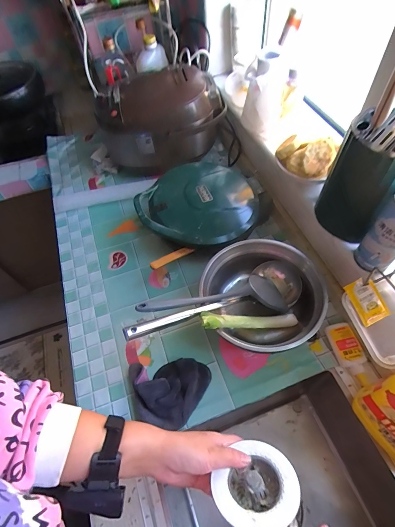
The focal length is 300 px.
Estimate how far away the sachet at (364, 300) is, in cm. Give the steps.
Endpoints: (355, 281), (377, 322)
Physical size: about 8.3 cm
Apparent size = sqrt((377 - 355)^2 + (322 - 281)^2) = 47 px
Distance = focal length * physical size / apparent size = 300 * 8.3 / 47 = 53.0 cm
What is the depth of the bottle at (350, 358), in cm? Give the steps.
Endpoints: (336, 324), (364, 386)
Physical size: about 14.3 cm
Apparent size = sqrt((364 - 336)^2 + (386 - 324)^2) = 68 px
Distance = focal length * physical size / apparent size = 300 * 14.3 / 68 = 63.1 cm
